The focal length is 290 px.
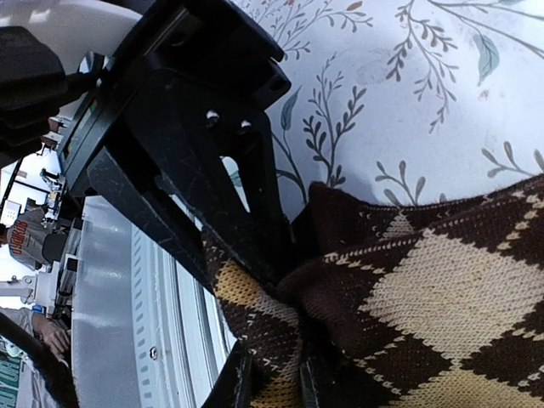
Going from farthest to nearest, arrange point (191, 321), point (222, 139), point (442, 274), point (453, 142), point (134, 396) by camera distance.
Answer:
point (134, 396)
point (191, 321)
point (222, 139)
point (453, 142)
point (442, 274)

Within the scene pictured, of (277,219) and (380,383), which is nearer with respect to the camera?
(380,383)

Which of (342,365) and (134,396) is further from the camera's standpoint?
(134,396)

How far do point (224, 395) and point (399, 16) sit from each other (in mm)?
170

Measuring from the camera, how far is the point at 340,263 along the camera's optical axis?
7.8cm

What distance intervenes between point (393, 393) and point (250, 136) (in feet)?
0.353

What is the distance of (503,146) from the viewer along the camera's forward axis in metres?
0.072

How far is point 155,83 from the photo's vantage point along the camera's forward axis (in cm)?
7.4

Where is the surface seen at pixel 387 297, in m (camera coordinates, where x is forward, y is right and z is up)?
(0.072, 0.031, -0.026)

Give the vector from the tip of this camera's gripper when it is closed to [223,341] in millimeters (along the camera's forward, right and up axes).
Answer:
(44, -27, -20)

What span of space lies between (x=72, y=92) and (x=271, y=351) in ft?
0.341

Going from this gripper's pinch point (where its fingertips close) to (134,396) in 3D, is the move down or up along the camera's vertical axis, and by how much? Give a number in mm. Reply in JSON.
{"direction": "down", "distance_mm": 115}

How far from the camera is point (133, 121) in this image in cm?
7.9

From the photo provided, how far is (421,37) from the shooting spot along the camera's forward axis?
0.343 feet

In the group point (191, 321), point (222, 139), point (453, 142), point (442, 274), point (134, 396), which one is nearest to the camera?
point (442, 274)

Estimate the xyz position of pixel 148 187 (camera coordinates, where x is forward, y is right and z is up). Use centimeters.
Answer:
(9.0, -4.1, 0.5)

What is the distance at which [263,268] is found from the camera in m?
0.086

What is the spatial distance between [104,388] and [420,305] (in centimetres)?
35.4

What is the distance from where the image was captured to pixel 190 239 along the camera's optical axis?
0.301 ft

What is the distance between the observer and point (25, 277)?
0.613 meters

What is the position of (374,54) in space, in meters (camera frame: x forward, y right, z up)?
(0.122, 0.049, 0.071)

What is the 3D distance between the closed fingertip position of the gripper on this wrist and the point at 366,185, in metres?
0.069

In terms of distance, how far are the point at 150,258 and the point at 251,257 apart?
176mm

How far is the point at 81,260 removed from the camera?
0.507 metres

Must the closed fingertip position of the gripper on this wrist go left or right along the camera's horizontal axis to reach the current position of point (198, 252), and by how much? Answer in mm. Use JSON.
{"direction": "left", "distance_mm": 26}

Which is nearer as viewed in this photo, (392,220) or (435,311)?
(435,311)

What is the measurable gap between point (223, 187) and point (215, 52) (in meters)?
0.050
